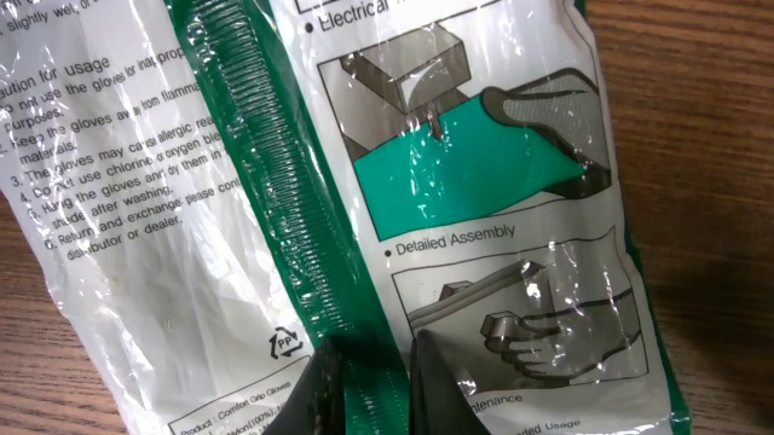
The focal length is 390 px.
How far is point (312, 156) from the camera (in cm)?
8.0
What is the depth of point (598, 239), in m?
0.083
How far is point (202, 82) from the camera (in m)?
0.079
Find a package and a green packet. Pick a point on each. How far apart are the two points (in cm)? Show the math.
Package: pixel (342, 185), depth ≈ 8.1 cm
Green packet: pixel (409, 110), depth ≈ 7.8 cm
Difference across the image ≈ 2.0 cm
Depth difference = 8.1 − 7.8 = 0.3 cm
Total distance = √(difference across the image² + depth difference²) = √(2.0² + 0.3²) = 2.0 cm
